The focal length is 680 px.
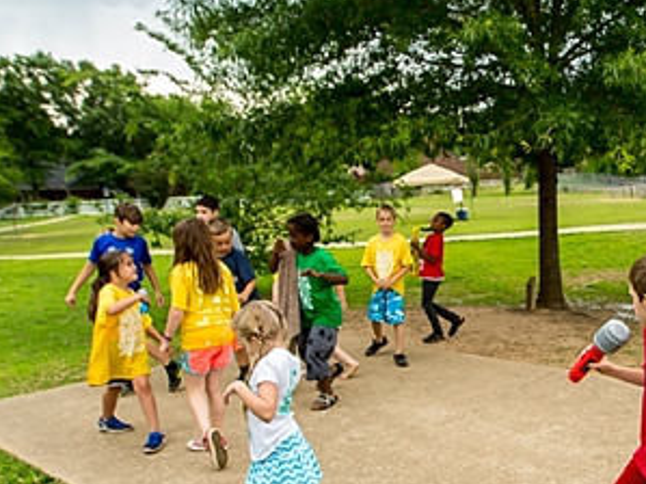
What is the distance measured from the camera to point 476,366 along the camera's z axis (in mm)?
6570

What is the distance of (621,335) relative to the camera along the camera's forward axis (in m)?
2.20

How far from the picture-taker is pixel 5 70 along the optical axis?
71.4 m

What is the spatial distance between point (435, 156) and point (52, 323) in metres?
6.31

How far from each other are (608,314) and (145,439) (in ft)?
20.2

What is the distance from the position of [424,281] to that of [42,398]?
376 centimetres

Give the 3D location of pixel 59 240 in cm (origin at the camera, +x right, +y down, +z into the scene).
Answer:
(-899, 19, 2972)

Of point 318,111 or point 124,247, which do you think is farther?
point 318,111

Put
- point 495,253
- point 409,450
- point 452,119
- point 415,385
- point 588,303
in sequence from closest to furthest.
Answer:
point 409,450
point 415,385
point 452,119
point 588,303
point 495,253

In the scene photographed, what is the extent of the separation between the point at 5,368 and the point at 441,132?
5314 millimetres

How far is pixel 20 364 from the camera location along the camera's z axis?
8.71 meters

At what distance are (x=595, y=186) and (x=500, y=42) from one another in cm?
5238

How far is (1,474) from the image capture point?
5161mm

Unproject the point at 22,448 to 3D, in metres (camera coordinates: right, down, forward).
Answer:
(-1.96, 1.49, 5.52)

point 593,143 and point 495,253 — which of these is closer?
point 593,143

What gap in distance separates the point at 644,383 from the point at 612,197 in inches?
1744

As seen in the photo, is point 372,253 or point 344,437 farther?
point 372,253

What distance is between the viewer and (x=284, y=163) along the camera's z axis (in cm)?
900

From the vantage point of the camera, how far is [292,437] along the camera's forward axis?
3.14 m

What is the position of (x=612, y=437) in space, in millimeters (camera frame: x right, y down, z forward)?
(1991, 1351, 4309)

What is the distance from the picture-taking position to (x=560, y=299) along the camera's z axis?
368 inches

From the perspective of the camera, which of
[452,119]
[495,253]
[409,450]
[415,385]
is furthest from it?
[495,253]

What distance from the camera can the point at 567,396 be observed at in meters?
5.31
